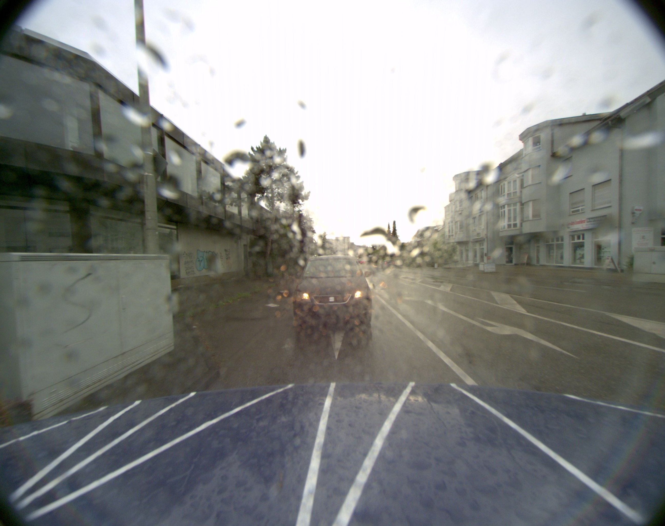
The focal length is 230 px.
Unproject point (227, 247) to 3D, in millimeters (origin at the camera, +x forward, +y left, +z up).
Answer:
(17451, 7946, 1365)

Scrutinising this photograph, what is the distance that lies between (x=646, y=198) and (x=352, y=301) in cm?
2061

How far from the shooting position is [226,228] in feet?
50.1

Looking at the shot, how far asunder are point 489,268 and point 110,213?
24.4 meters

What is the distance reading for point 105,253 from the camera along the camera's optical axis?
9378 mm

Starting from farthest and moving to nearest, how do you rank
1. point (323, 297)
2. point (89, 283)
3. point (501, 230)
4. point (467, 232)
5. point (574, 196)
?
point (467, 232) > point (501, 230) > point (574, 196) > point (323, 297) > point (89, 283)

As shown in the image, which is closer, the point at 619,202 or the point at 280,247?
the point at 619,202

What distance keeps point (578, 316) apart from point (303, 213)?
94.1 ft

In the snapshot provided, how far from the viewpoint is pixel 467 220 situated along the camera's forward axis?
30577 millimetres

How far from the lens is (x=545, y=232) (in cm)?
2038

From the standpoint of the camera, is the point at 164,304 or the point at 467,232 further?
the point at 467,232

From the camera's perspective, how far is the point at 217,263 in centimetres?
1603

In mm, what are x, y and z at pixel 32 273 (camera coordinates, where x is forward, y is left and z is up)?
(2081, 2685, -75)

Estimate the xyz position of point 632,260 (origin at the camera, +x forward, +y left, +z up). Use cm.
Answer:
(1089, -1392, 23)

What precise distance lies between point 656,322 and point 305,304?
7950 millimetres

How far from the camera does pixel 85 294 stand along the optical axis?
250 cm

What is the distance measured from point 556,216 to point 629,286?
1163 cm

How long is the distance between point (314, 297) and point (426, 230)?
6899 cm

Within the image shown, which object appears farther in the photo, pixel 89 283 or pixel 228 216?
pixel 228 216

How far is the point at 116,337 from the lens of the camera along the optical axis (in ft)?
9.30

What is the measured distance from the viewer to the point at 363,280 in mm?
6246

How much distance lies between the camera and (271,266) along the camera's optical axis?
21134 mm

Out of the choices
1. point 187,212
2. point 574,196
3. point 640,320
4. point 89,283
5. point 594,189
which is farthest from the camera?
point 574,196
